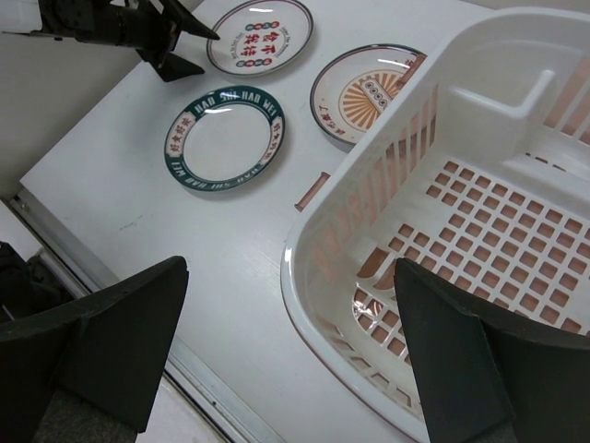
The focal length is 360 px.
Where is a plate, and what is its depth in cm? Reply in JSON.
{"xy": [226, 136], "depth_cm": 57.8}
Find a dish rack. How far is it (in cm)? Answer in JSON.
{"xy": [466, 182], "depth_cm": 45.9}
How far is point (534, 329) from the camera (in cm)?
7.5
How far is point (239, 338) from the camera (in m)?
0.45
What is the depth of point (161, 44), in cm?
57.4
